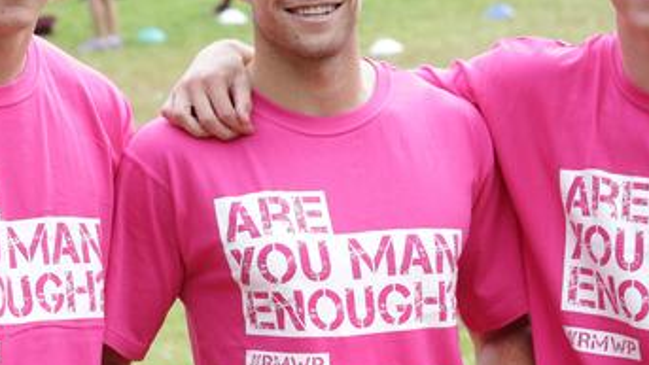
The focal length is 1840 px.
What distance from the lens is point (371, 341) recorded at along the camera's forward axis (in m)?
3.82

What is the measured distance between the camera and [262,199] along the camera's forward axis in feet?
12.7

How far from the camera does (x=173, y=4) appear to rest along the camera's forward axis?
650 inches

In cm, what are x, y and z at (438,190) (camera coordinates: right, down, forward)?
(24, 2, 392)

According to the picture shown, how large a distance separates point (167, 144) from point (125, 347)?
441 millimetres

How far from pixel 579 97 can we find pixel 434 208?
0.42 metres

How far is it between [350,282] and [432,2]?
12261 millimetres

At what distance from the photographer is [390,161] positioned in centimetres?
393

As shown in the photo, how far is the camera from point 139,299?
12.9 ft

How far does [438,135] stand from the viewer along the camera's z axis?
4.01 meters

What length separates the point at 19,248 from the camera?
3726mm

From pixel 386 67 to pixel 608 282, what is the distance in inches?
28.2

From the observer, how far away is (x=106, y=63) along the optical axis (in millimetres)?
13948

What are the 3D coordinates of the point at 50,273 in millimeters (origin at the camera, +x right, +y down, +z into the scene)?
(-560, 185, 3756)

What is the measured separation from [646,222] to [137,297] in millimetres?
1089

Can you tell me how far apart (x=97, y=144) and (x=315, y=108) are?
472 mm

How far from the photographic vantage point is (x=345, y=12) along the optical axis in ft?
12.6

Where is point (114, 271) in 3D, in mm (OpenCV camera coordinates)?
(-446, 189, 3912)
